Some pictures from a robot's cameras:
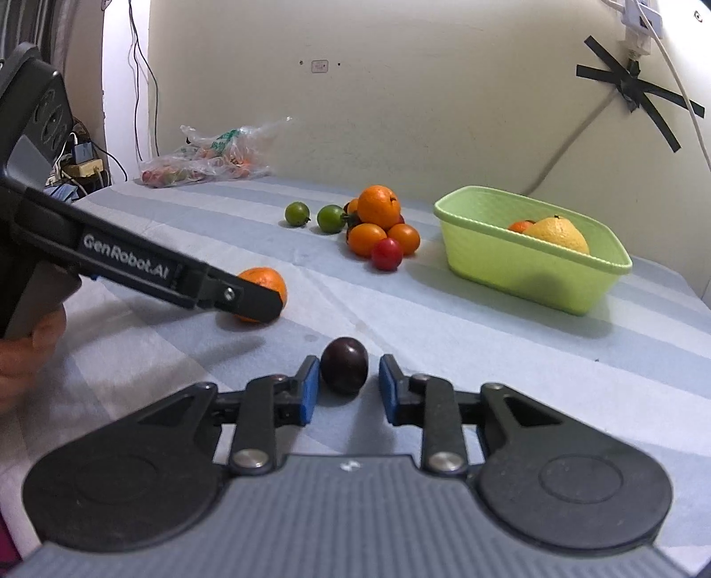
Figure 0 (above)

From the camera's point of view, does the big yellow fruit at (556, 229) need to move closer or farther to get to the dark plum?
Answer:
closer
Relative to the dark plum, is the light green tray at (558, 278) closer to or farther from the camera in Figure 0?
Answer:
farther
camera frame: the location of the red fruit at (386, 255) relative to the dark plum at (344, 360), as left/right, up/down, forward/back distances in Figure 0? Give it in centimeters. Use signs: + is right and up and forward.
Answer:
[3.2, 5.5, 12.5]
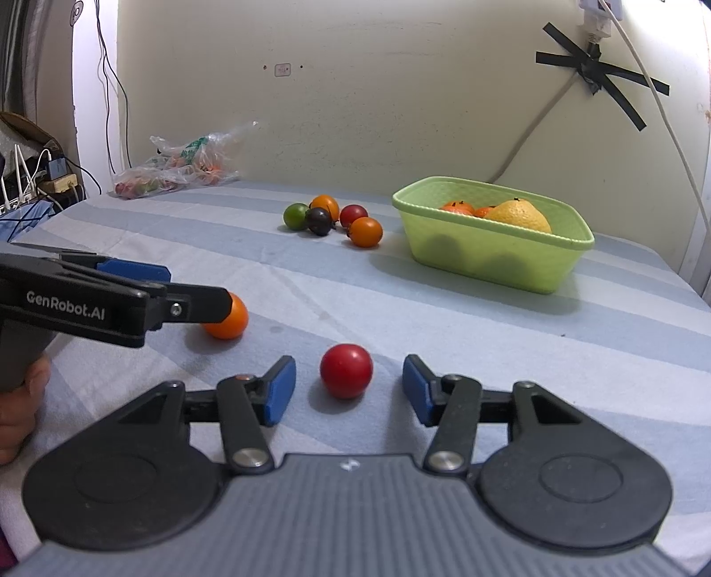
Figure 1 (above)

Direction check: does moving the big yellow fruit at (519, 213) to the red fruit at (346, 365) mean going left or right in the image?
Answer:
left
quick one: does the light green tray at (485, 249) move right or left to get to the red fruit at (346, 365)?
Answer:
left
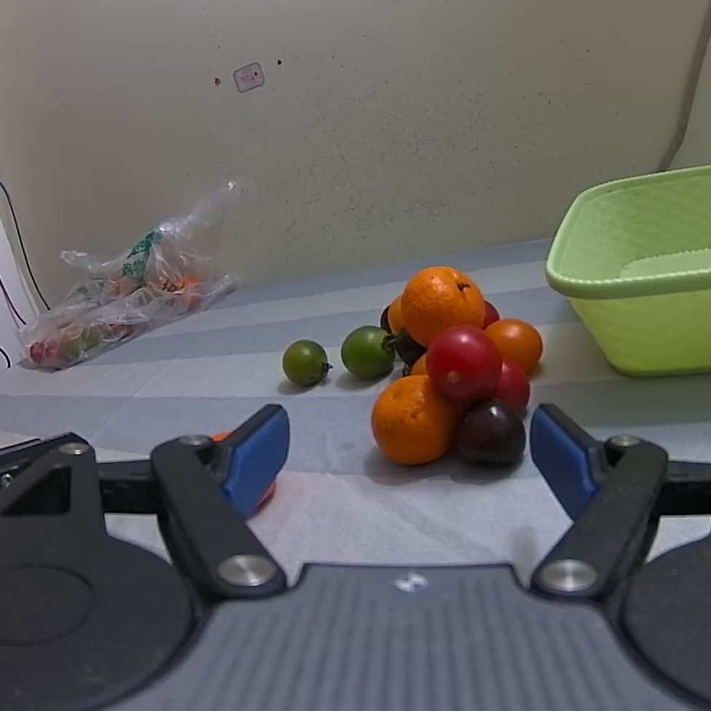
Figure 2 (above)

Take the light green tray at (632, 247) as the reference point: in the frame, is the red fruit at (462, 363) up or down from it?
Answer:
down
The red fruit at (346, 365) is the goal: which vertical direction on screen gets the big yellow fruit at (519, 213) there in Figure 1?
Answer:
down
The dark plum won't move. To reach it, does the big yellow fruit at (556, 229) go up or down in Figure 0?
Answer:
down
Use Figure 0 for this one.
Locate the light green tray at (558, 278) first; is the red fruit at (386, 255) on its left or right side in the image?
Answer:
left
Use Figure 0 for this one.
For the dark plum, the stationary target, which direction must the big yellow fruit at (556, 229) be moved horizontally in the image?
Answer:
left
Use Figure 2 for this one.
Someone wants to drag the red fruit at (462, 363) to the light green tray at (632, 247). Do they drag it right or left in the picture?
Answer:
right
